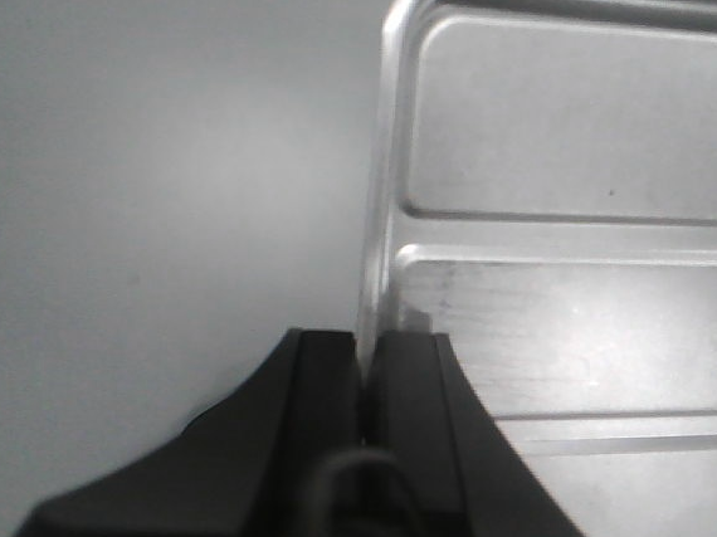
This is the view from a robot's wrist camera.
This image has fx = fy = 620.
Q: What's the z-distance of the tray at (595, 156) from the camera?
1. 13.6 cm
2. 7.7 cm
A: 1
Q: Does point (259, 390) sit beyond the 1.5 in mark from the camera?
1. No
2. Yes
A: 2
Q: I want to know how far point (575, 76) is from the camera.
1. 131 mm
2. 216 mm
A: 1
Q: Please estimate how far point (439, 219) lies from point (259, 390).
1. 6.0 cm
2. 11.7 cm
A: 1
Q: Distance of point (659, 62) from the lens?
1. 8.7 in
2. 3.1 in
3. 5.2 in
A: 3
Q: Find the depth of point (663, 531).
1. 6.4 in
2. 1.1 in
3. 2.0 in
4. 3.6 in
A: 1
